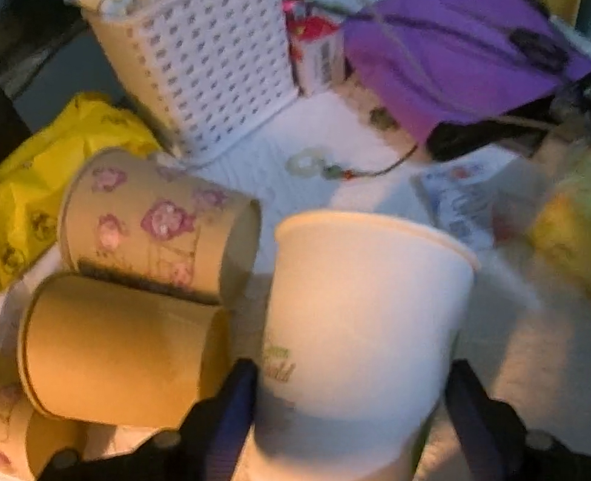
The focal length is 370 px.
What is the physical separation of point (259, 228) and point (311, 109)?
102 mm

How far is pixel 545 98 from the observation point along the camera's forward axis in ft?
0.653

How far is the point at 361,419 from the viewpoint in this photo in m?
0.084

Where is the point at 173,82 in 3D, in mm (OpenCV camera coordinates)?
(-64, -81, 171)

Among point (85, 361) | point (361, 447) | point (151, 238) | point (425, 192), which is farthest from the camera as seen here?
point (425, 192)

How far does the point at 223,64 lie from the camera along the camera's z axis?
18.3 centimetres

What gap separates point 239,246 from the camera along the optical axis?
0.513 feet

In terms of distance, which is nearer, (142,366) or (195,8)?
(142,366)

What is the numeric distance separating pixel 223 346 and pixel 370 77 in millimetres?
177

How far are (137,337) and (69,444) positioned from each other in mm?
92

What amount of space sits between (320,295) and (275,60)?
0.550 feet

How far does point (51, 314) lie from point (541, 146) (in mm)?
285

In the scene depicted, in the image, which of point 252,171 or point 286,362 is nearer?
point 286,362

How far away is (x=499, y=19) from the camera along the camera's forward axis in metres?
0.216

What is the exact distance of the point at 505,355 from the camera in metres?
0.146

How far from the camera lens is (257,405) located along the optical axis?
10.3cm

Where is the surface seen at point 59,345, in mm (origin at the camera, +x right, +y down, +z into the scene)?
(-90, 36, 115)

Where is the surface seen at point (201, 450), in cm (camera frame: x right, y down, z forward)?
(-2.3, 4.6, 7.2)

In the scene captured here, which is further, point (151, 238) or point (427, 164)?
point (427, 164)

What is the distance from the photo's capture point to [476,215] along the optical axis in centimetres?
17.9

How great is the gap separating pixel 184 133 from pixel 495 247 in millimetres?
183

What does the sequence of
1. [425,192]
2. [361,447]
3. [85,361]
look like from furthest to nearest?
[425,192] → [85,361] → [361,447]

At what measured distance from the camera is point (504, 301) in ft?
0.527
